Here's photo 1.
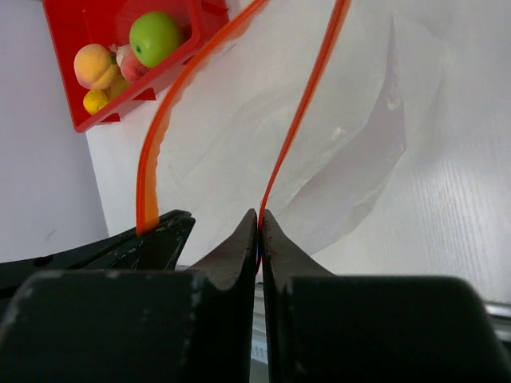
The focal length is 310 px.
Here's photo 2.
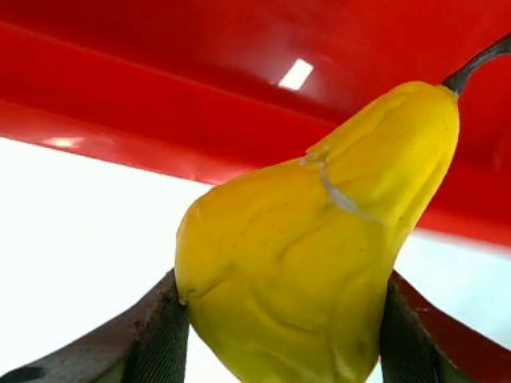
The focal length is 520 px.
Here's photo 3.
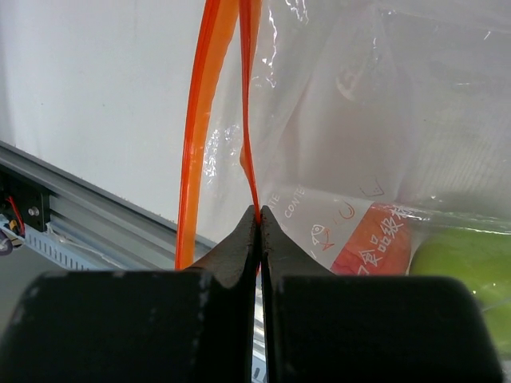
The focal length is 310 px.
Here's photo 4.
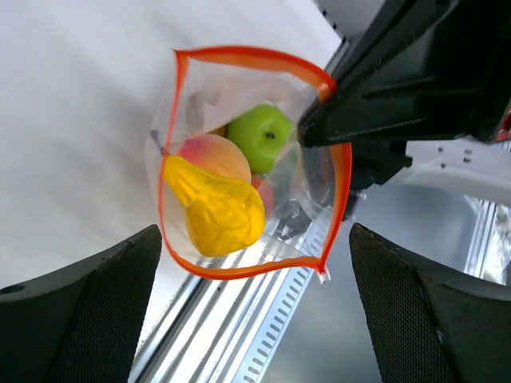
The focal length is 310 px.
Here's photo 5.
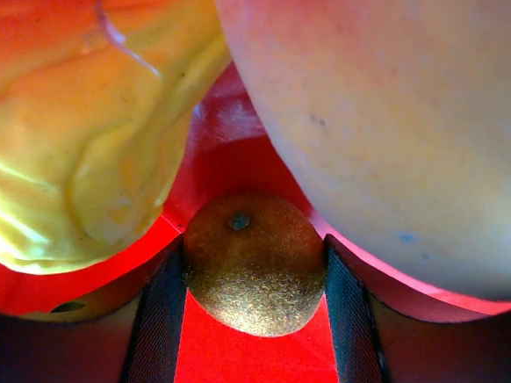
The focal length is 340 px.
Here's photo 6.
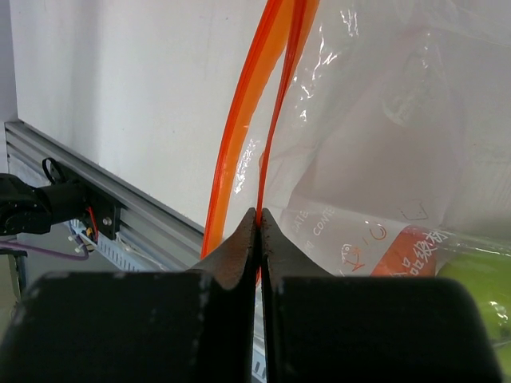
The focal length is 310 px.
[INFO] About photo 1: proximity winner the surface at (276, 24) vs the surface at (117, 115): surface at (276, 24)
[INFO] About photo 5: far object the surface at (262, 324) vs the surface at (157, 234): surface at (157, 234)
